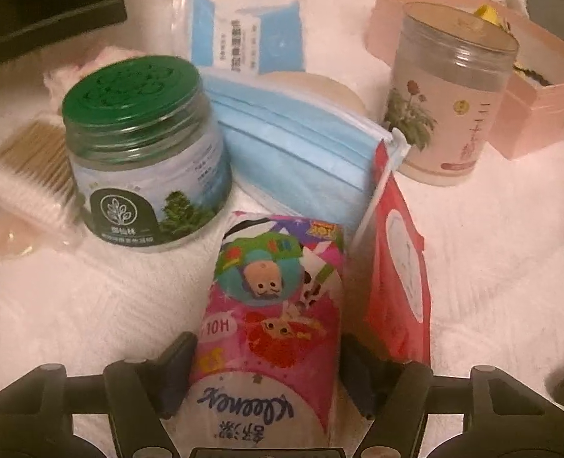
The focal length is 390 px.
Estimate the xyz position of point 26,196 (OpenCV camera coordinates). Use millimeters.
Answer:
(-153, -21, 194)

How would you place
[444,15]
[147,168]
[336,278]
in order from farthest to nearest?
[444,15]
[147,168]
[336,278]

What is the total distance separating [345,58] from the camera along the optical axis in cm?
36.5

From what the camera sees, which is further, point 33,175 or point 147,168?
point 33,175

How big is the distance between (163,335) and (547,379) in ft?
0.643

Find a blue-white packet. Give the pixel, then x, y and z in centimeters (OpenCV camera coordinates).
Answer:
(249, 34), at (-2.4, -15.5, 27.8)

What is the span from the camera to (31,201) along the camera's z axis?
0.194 meters

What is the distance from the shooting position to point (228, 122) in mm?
209

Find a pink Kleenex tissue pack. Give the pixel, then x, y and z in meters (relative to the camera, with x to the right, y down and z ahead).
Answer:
(273,318), at (-0.003, 0.030, 0.125)

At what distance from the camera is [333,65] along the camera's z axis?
353 mm

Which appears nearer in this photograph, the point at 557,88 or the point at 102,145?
the point at 102,145

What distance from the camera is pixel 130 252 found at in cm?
20.3

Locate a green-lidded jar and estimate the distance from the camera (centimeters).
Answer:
[146, 153], 15.9 centimeters

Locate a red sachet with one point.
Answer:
(399, 272)

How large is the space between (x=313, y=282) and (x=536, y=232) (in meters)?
0.184

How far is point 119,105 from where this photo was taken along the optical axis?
0.155 metres

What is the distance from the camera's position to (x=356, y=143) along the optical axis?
199 millimetres

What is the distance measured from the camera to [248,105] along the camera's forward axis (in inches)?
8.53

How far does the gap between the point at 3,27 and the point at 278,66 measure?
0.221 metres

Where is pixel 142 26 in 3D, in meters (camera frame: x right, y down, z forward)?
(-0.120, -0.180, 0.289)

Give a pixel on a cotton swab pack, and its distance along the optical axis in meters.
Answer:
(27, 174), 0.198 meters

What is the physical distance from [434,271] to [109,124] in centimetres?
17.7

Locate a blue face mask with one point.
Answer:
(296,153)
